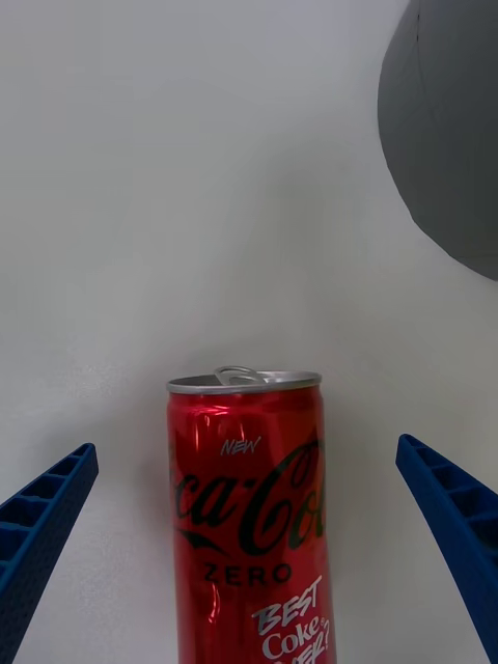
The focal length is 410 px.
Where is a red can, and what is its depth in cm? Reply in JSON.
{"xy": [249, 498], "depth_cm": 11.2}
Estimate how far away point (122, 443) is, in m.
0.158
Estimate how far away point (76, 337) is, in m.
0.157
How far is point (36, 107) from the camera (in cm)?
15.8
